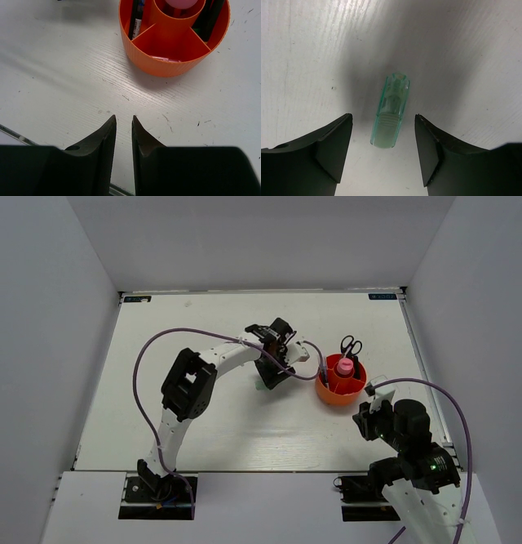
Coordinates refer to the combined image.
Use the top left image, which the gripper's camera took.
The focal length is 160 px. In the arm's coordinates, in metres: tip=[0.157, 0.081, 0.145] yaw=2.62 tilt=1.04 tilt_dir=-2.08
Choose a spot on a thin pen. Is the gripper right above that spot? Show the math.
Thin pen: pixel (135, 18)
Going straight down, the gripper lands at: (128, 121)
Error right in the picture ≈ 0.012 m
Error up in the picture ≈ 0.148 m
Picture right, in the arm's axes = (cos(yaw), sin(yaw)) = (cos(2.62), sin(2.62)) = (-0.867, 0.498)
Picture up, in the arm's axes = (-sin(yaw), cos(yaw)) = (-0.498, -0.867)
Move = error right · picture right + error up · picture up = 0.012 · (-0.867, 0.498) + 0.148 · (-0.498, -0.867) = (-0.084, -0.122) m
Target = tip + move = (0.157, 0.081) + (-0.084, -0.122) = (0.073, -0.041) m
Length of the move = √((-0.084)² + (-0.122)²) = 0.148 m
Lined up (within 0.02 m)? 0.148 ≥ 0.02, so no
